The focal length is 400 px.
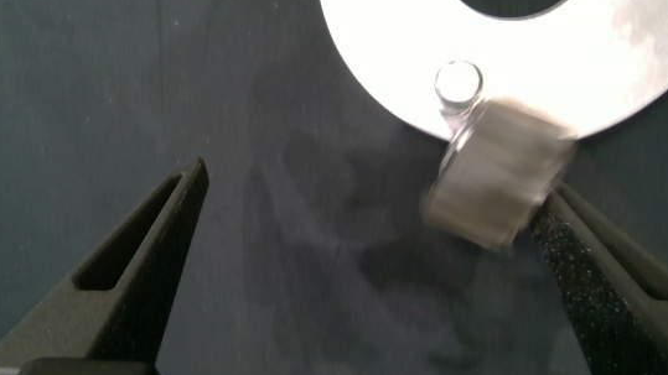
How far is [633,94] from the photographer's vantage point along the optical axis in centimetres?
13.9

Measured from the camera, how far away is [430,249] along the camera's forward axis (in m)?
0.158

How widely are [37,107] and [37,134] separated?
1.2 centimetres

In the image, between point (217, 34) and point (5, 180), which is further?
point (5, 180)

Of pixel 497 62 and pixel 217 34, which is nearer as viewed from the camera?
pixel 497 62

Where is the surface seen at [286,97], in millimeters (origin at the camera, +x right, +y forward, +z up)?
(-19, 161, 36)

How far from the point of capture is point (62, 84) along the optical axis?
17.7 centimetres

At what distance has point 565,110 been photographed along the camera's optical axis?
14.2 cm

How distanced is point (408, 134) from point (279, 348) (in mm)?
105

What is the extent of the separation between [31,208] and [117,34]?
91mm

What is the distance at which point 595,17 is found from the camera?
139 mm

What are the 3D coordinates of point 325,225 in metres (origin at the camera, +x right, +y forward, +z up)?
(-0.004, 0.164, -0.016)

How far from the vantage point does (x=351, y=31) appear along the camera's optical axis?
0.152 meters

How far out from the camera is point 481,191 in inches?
4.43

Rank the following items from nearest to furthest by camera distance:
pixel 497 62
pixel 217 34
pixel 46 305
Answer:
pixel 46 305, pixel 497 62, pixel 217 34

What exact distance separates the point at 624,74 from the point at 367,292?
0.122 m

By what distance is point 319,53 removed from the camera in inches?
6.21
